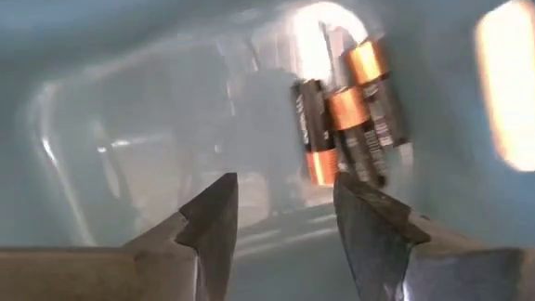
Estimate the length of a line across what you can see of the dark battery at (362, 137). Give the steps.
Physical size ≈ 1.6 cm
Edges: (340, 144), (376, 133)
Size in pixels = √((376 − 340)² + (144 − 133)²) = 38 px
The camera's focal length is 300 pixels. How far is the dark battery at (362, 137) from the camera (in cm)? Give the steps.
Distance from the camera = focal length × physical size ÷ size in pixels = 300 × 1.6 ÷ 38 = 12.6 cm
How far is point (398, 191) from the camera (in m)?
0.141
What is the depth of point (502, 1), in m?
0.080
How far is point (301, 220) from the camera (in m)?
0.149
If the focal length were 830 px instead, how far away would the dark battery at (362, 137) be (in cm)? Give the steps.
Distance from the camera = focal length × physical size ÷ size in pixels = 830 × 1.6 ÷ 38 = 34.9 cm
